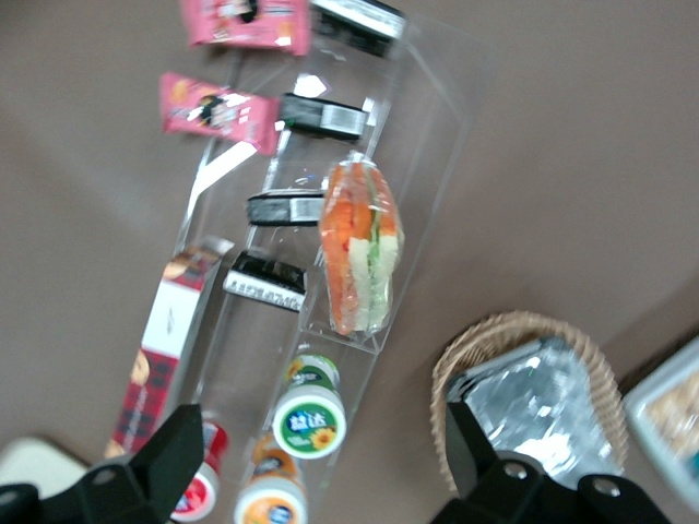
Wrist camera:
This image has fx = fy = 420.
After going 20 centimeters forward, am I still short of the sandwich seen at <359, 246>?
nope
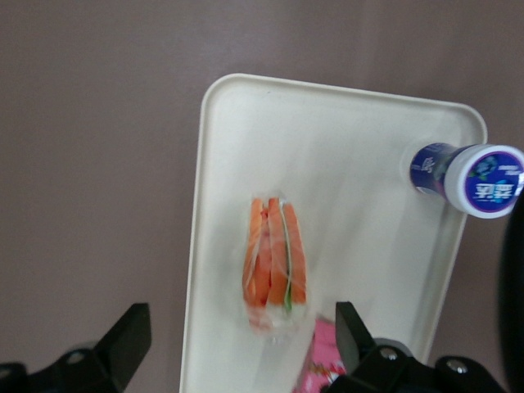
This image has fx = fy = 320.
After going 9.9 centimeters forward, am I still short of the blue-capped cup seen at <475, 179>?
nope
